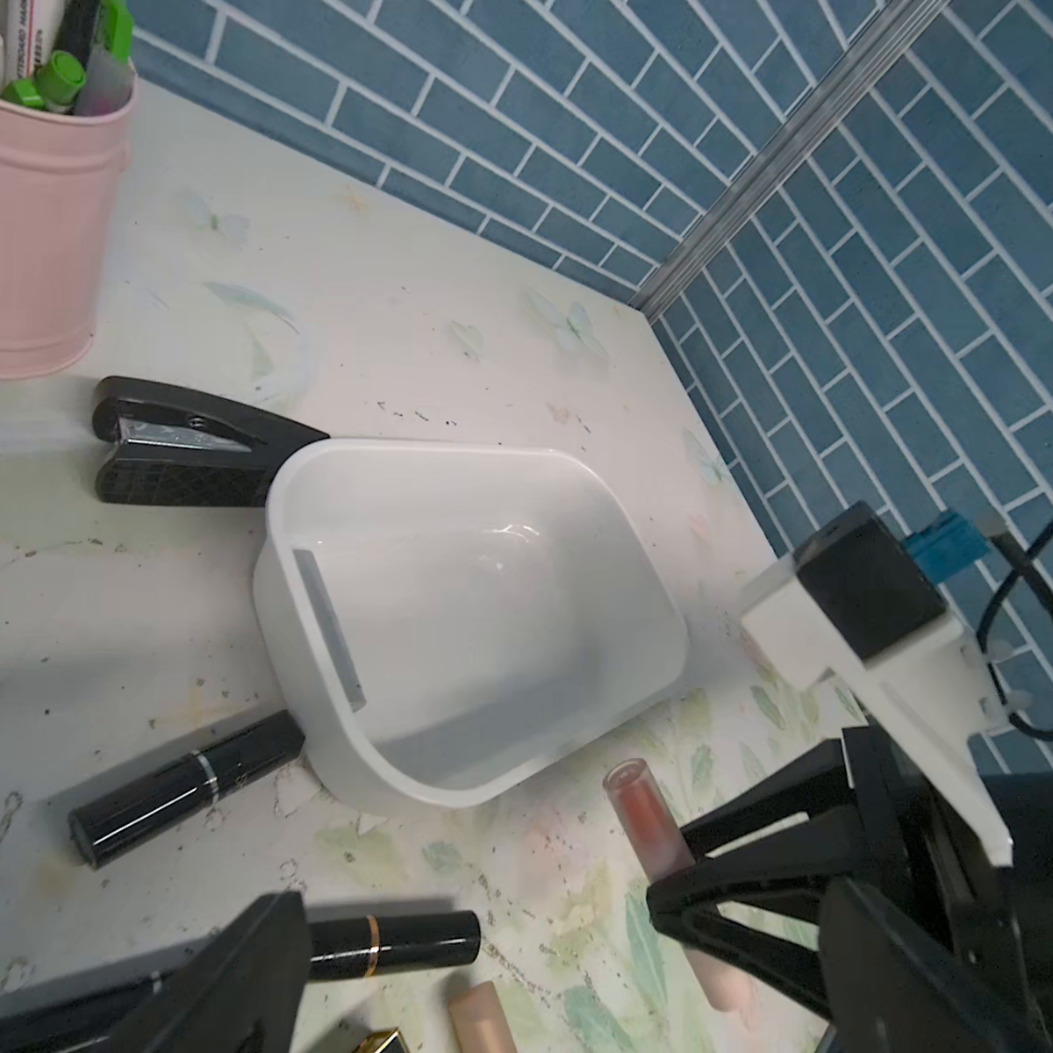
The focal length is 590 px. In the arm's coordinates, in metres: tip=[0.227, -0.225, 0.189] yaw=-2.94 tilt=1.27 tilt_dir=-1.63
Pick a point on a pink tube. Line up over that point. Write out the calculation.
Pink tube: pixel (630, 784)
Going straight down, the gripper lands at: (220, 1005)
Offset right in the image ≈ 0.082 m
Offset up in the image ≈ 0.057 m
Image right, in the arm's axes = (cos(yaw), sin(yaw)) = (cos(-2.94), sin(-2.94)) = (-0.980, -0.200)
Image up, in the arm's axes = (-sin(yaw), cos(yaw)) = (0.200, -0.980)
Move = offset right · image right + offset up · image up = 0.082 · (-0.980, -0.200) + 0.057 · (0.200, -0.980) = (-0.069, -0.072) m
Goal = tip + move = (0.227, -0.225) + (-0.069, -0.072) = (0.158, -0.297) m
Distance to move = √((-0.069)² + (-0.072)²) = 0.100 m
Already lined up (within 0.02 m)? 0.100 ≥ 0.02, so no
